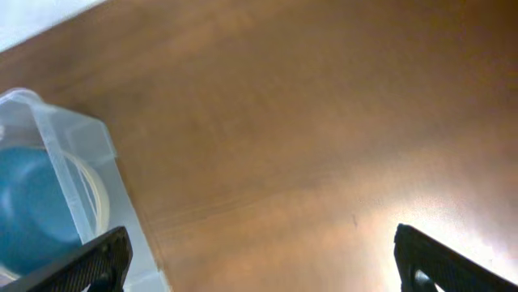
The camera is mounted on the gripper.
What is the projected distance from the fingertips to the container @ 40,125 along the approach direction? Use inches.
About 8.6 inches, forward only.
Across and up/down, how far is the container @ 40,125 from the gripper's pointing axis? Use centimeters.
Go 25.8 centimeters left and 3.6 centimeters down.
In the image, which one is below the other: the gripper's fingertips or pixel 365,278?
In the image, pixel 365,278 is below the gripper's fingertips.
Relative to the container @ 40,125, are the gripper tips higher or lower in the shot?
The gripper tips are lower in the shot.
